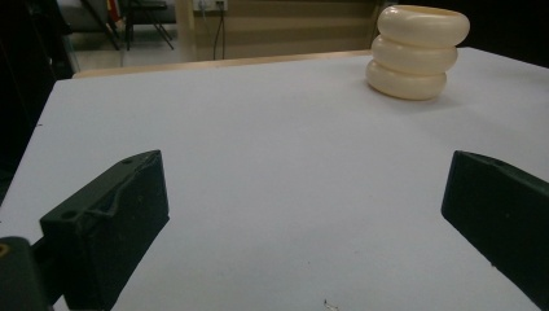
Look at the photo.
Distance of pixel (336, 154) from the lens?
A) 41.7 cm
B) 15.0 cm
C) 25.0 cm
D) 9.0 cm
C
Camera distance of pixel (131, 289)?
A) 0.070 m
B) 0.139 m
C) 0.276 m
B
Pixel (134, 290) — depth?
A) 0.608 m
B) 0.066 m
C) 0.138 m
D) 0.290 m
C
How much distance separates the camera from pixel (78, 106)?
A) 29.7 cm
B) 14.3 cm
A
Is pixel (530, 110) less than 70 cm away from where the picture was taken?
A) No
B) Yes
B
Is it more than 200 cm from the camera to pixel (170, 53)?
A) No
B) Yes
B
